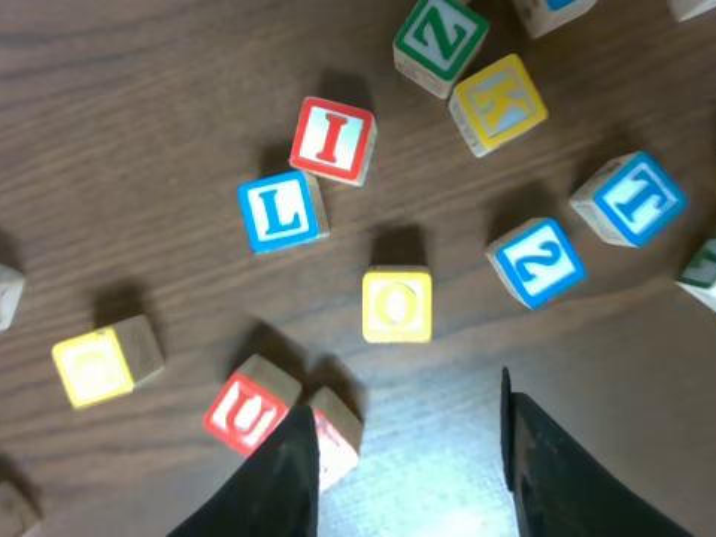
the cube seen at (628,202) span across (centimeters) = 3.8
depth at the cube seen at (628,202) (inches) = 8.0
